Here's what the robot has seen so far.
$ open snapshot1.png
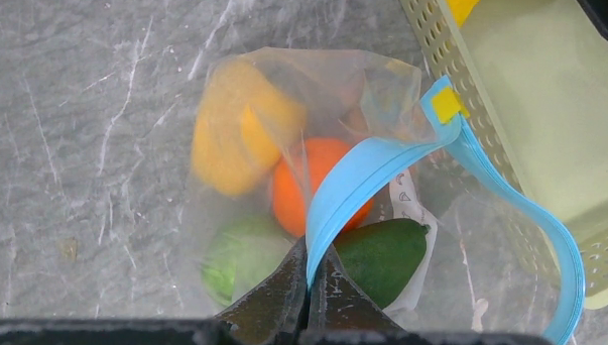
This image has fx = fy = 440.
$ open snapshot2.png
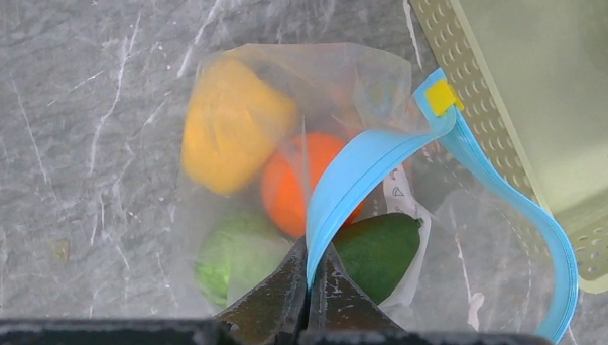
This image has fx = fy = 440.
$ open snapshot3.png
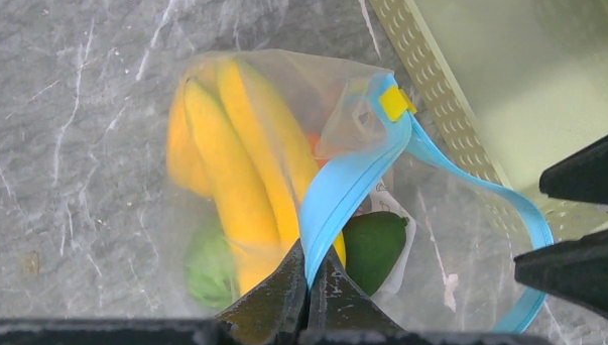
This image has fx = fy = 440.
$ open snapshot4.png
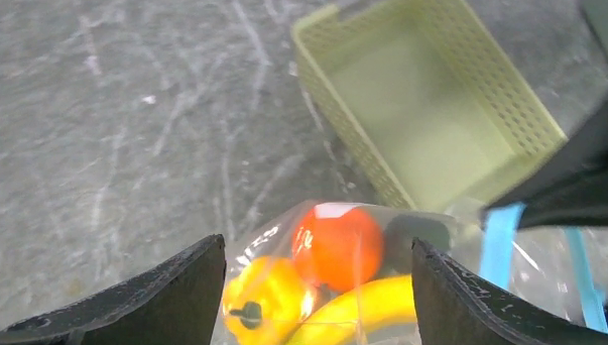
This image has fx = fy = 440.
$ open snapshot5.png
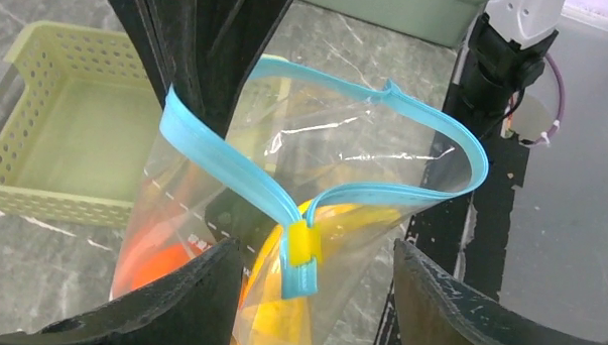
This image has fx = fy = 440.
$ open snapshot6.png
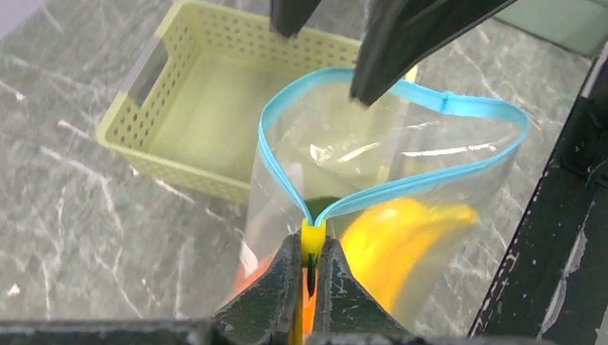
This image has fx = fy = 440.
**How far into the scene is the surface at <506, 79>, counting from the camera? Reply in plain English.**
I'd say 22.6 in.

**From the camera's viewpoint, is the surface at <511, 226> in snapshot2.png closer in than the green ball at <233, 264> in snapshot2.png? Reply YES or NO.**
NO

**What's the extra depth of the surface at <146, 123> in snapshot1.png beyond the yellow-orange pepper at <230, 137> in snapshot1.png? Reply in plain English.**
Estimated 2.5 in.

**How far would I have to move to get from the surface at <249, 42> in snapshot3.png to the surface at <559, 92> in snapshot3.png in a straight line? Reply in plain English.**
Best guess: 10.7 in.

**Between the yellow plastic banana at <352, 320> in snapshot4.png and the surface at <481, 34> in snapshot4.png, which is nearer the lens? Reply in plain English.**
The yellow plastic banana at <352, 320> in snapshot4.png is the nearer one.

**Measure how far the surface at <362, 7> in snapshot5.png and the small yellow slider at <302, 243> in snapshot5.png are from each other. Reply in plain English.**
22.7 in or so.

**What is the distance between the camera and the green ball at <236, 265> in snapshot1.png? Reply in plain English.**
It's about 11.5 in away.

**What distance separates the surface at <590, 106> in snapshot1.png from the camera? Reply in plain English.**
Somewhere near 14.3 in.

